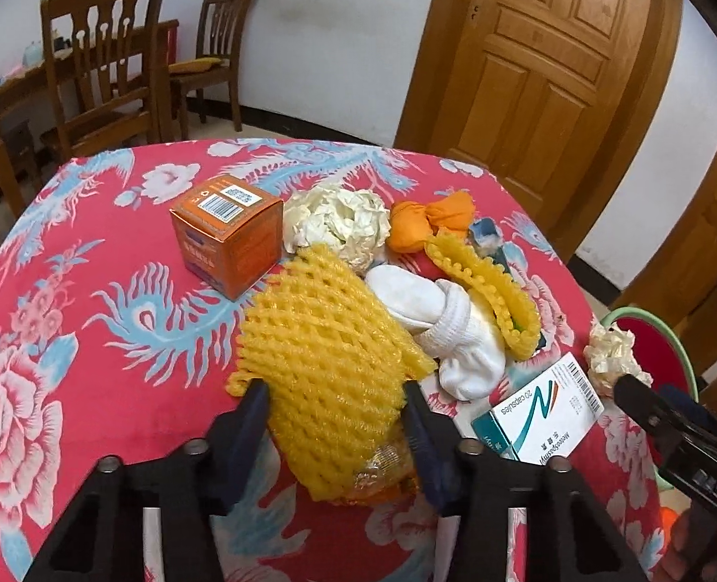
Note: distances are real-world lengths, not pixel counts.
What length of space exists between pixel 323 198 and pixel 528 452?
0.571 ft

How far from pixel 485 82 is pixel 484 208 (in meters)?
1.28

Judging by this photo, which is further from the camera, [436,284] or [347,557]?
[436,284]

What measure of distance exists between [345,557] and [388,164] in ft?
1.11

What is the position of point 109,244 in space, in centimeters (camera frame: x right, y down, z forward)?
(-18.1, -3.8, 17.2)

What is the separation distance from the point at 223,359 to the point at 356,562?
11.6cm

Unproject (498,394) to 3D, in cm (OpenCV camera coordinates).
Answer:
(8.2, 5.9, 16.0)

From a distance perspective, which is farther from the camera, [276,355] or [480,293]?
[480,293]

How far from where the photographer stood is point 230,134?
4.952ft

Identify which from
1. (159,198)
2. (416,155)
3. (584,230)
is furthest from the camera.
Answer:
(584,230)

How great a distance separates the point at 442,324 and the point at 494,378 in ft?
0.13

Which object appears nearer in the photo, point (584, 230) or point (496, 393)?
point (496, 393)

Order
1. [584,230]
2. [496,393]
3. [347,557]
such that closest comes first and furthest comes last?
1. [347,557]
2. [496,393]
3. [584,230]

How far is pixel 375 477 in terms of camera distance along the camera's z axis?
104 mm

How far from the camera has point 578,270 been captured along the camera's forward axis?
121.2 centimetres

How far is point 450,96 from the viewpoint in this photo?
1243mm

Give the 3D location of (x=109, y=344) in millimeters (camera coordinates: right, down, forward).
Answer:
(-136, 28, 128)

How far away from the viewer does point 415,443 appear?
9.0 cm

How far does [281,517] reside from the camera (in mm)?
100

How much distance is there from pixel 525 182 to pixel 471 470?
1598 mm

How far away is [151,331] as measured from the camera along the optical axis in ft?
0.46

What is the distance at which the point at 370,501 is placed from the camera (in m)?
0.10

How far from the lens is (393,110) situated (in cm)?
125.1
